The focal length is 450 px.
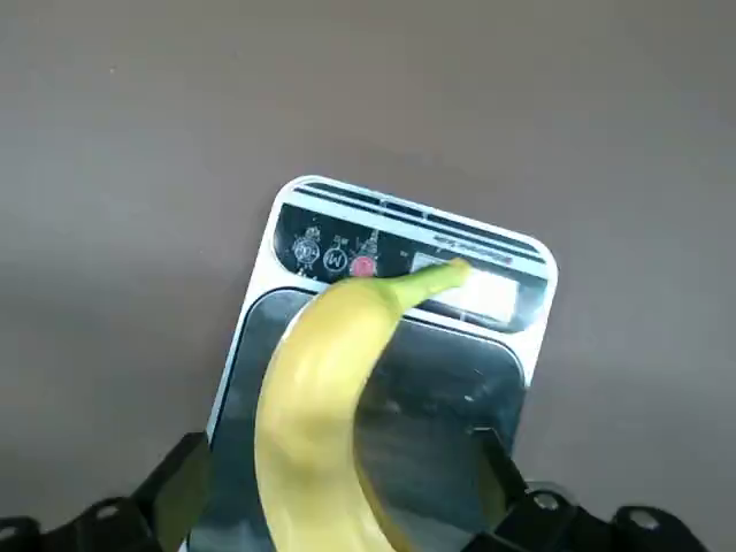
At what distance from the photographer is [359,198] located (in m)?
0.221

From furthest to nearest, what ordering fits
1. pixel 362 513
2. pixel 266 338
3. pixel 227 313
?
pixel 227 313
pixel 266 338
pixel 362 513

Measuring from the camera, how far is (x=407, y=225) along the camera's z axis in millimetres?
220

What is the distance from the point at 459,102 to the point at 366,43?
0.209 ft

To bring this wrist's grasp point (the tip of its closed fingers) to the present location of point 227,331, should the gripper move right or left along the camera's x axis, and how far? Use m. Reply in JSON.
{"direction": "left", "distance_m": 0.068}

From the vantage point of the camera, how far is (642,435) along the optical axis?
24.4 centimetres

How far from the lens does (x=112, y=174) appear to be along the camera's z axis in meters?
0.243

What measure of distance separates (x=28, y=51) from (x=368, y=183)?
0.203m

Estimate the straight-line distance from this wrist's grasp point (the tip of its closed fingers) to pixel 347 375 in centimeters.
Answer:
2.7

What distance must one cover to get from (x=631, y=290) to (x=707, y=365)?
5.9cm

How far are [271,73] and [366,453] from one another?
0.211m

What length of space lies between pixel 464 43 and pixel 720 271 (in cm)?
19.7

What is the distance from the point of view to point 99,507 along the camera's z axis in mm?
97

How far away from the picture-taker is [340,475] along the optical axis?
0.578 ft

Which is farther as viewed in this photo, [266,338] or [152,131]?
[152,131]

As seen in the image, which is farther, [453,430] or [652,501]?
[652,501]

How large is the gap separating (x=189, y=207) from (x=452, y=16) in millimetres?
187

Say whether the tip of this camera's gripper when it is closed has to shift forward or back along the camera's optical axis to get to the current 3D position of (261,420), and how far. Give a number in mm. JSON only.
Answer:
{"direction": "forward", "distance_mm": 24}

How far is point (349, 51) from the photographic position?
25.4cm

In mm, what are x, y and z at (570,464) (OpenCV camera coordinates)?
(110, 102, 242)

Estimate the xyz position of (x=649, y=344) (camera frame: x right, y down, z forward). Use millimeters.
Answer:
(157, 37, 248)

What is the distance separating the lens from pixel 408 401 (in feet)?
0.717

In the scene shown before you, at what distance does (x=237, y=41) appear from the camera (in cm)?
25.1

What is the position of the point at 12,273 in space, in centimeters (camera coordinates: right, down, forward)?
(-19.3, -0.3, 23.8)

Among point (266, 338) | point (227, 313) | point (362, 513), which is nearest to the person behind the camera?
point (362, 513)

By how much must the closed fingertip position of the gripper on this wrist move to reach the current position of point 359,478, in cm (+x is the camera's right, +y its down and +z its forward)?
(0.4, 2.9, 3.0)

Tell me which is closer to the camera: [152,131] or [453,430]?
[453,430]
